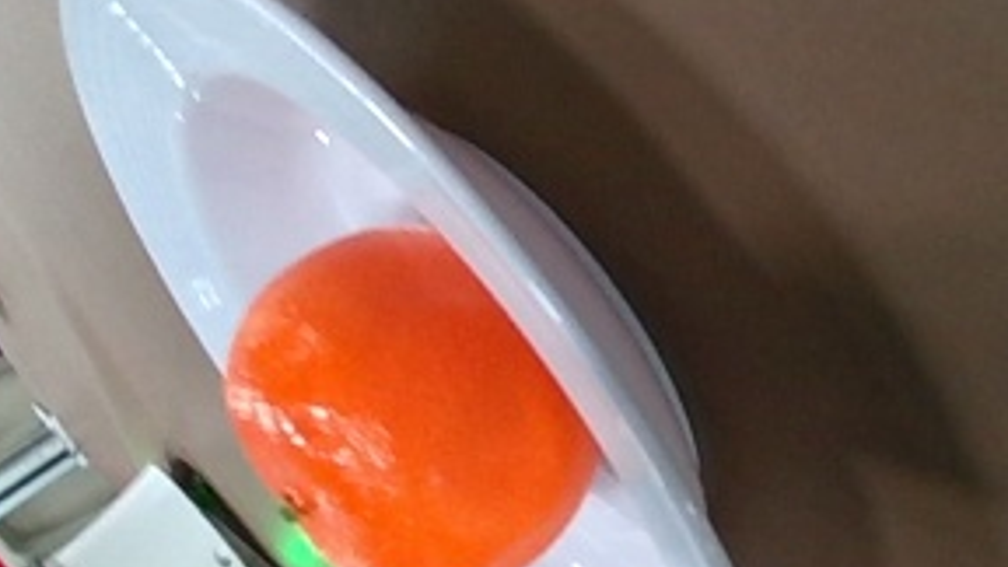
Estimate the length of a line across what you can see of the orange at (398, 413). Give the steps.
True size ≈ 7.0 cm
Edge pixels: (287, 274), (519, 564)
Apparent size = √((519 - 287)² + (564 - 274)²) = 371 px
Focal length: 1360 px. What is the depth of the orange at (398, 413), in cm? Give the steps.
Depth = focal length × true size / apparent size = 1360 × 7.0 / 371 = 25.7 cm
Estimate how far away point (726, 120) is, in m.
0.191
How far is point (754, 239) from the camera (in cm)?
20.4
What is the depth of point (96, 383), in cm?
88.7
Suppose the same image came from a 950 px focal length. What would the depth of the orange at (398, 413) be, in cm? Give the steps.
Depth = focal length × true size / apparent size = 950 × 7.0 / 371 = 17.9 cm
